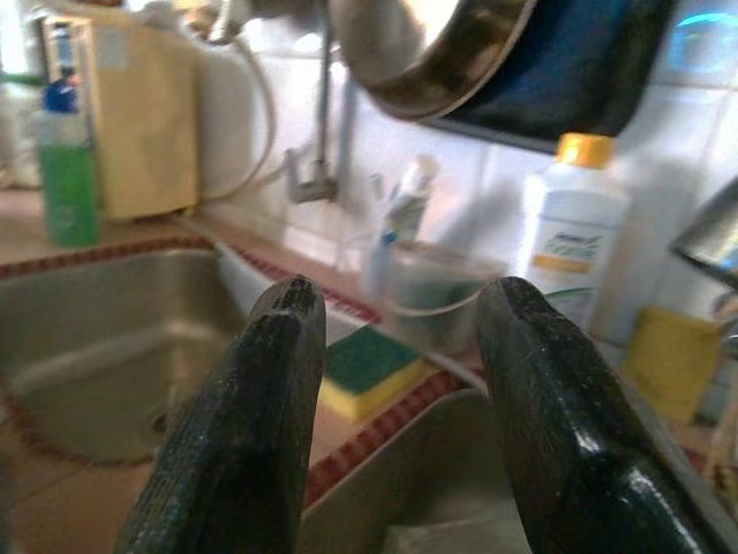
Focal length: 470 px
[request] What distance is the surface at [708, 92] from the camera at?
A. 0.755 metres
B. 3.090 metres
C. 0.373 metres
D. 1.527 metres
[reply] C
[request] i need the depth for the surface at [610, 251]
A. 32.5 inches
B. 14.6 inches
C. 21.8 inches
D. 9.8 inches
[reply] B
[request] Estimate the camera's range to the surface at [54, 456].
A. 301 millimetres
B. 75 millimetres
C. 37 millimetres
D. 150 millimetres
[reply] A
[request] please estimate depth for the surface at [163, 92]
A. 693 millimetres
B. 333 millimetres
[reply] A
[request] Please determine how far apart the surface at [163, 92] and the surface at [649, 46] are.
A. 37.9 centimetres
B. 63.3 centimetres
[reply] B
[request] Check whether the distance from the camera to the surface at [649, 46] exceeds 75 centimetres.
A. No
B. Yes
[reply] A
